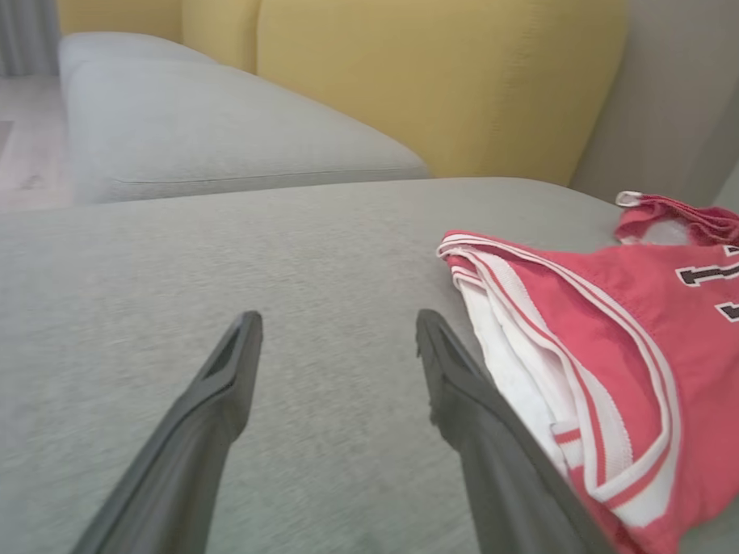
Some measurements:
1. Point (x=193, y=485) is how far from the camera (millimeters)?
63 millimeters.
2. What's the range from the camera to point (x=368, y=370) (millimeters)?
181 millimeters.
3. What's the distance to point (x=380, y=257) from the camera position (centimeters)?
26.8 centimeters.
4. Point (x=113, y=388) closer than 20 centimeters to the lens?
Yep.
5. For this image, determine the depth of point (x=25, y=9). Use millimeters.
2305 millimeters.
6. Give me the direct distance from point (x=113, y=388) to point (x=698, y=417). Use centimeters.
24.5 centimeters.
